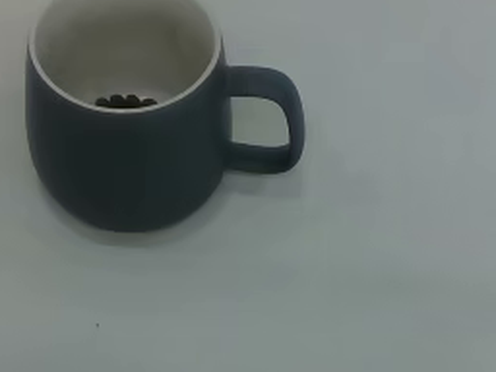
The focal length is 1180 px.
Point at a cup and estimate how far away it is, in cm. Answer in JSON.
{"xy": [128, 128], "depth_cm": 49.9}
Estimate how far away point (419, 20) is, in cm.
63.3
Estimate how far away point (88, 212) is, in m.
0.554
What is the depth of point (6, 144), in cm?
58.5
